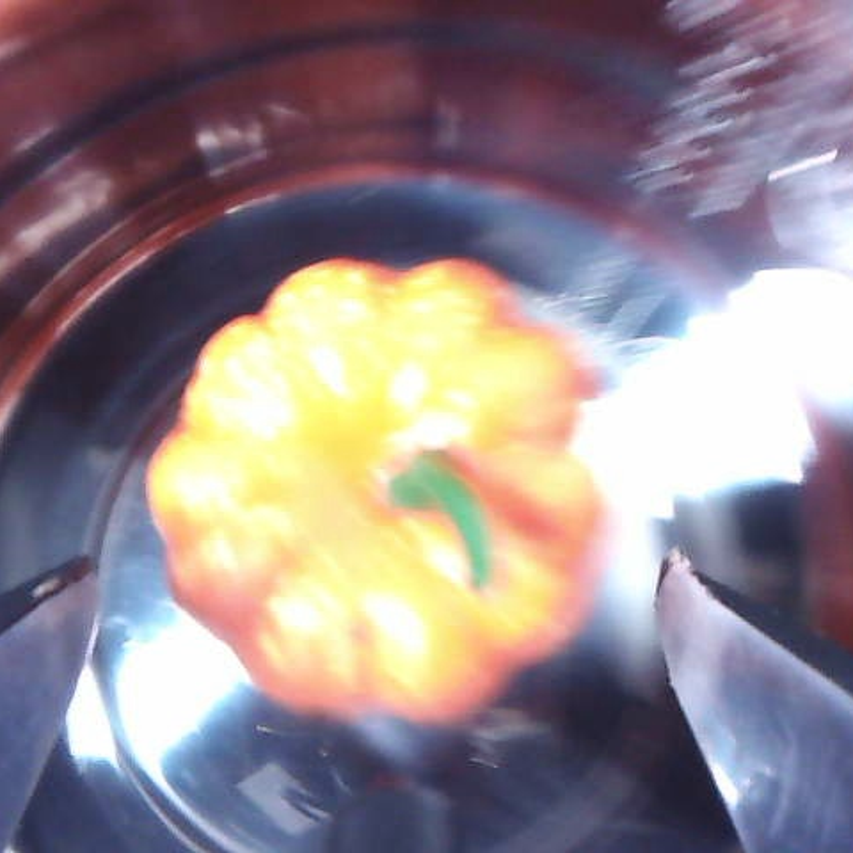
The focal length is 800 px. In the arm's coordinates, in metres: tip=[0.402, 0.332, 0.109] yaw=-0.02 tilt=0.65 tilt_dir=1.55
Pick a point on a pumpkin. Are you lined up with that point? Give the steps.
Pumpkin: pixel (382, 486)
Going straight down, the gripper lands at: (379, 578)
Offset right in the picture ≈ 0.001 m
Offset up in the picture ≈ 0.014 m
Picture right, in the arm's axes = (cos(yaw), sin(yaw)) = (cos(-0.02), sin(-0.02)) = (1.000, -0.020)
Picture up, in the arm's axes = (-sin(yaw), cos(yaw)) = (0.020, 1.000)
Move = offset right × picture right + offset up × picture up = 0.001 × (1.000, -0.020) + 0.014 × (0.020, 1.000) = (0.001, 0.014) m
New position = tip + move = (0.402, 0.332) + (0.001, 0.014) = (0.403, 0.346) m
Distance to move = √(0.001² + 0.014²) = 0.014 m
Lined up (within 0.02 m)? 0.014 < 0.02, so yes
